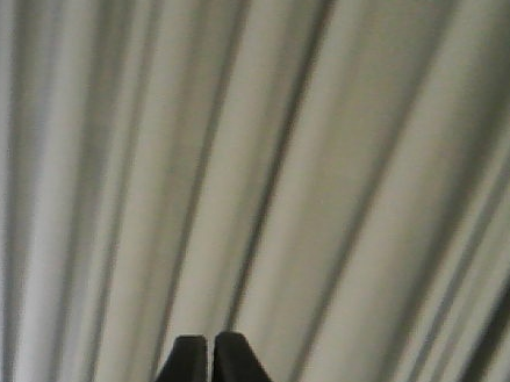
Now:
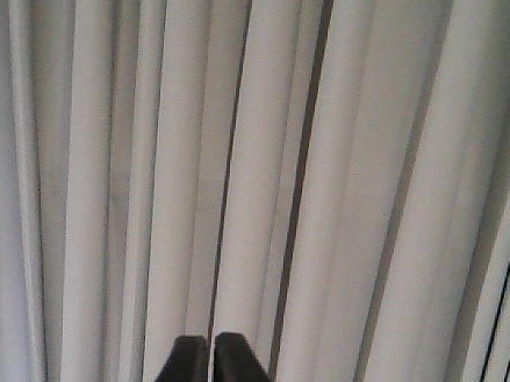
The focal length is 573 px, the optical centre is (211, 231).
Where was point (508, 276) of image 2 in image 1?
[463, 273]
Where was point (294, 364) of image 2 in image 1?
[252, 331]
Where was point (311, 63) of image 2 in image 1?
[305, 40]
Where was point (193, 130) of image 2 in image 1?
[178, 96]
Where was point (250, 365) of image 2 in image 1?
on the gripper
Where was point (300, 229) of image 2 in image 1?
[273, 206]
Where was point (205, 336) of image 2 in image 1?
[169, 295]
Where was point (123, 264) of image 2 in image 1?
[95, 218]
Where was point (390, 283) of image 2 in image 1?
[353, 267]
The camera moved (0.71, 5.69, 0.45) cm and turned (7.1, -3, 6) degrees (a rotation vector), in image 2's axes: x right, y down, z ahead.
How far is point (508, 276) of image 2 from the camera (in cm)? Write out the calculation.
In image 1: (463, 273)
Lens distortion: small
Corrected for the turn = (463, 273) rotated by (-7.1, 3, -6) degrees = (511, 318)
Parallax in y = 318 - 276 = 42 px
Pixels from centre = 318 - 231 = 87 px
Depth = (focal length * move down - pixels from centre * move ahead) / parallax = (573 * 5.69 - 87 * 0.45) / 42 = (3260.37 - 39.15) / 42 = 3221.22 / 42 = 76.7 cm
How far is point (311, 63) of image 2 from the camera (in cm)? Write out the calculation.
In image 1: (305, 40)
Lens distortion: small
Corrected for the turn = (305, 40) rotated by (-7.1, 3, -6) degrees = (316, 105)
Parallax in y = 105 - 63 = 42 px
Pixels from centre = 105 - 231 = -126 px
Depth = (focal length * move down - pixels from centre * move ahead) / parallax = (573 * 5.69 - (-126) * 0.45) / 42 = (3260.37 - (-56.7)) / 42 = 3317.07 / 42 = 79.0 cm
